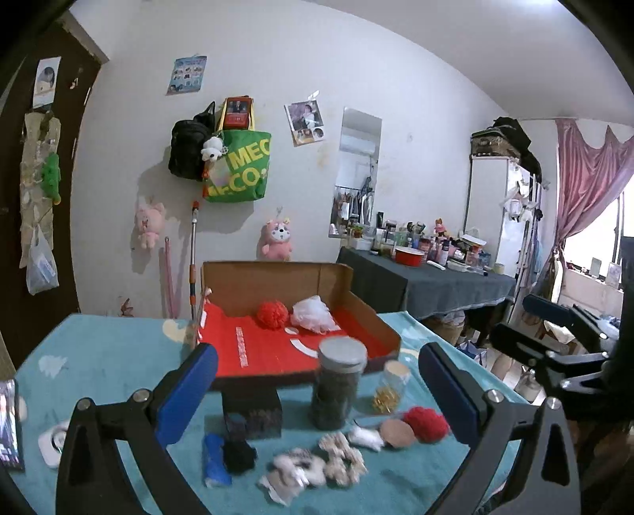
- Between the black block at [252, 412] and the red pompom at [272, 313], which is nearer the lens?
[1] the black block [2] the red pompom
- [1]
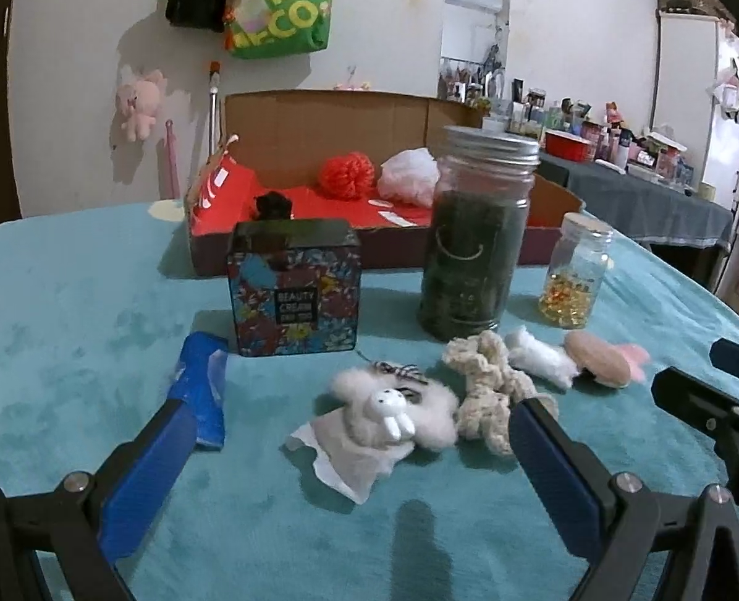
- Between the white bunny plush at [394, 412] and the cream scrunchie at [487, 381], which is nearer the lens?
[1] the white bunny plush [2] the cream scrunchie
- [1]
